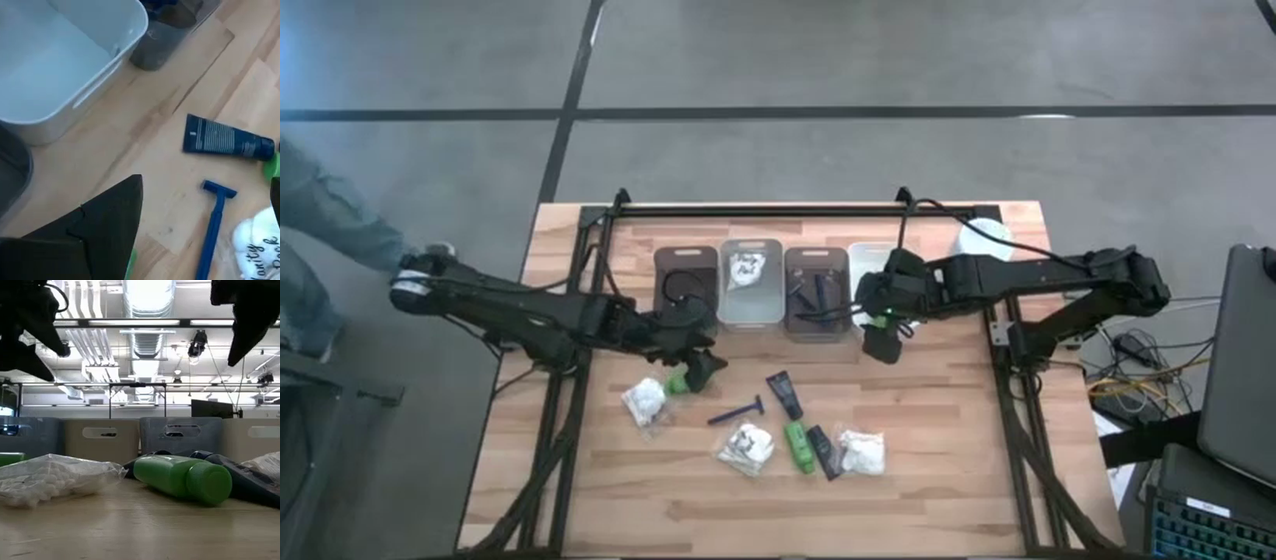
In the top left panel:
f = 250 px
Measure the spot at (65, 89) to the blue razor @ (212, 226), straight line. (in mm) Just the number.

192

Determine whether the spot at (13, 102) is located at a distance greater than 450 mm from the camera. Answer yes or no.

No.

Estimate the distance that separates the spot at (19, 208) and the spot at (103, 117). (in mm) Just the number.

104

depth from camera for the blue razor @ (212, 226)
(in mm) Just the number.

238

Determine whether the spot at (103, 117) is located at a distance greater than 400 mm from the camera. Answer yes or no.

No.

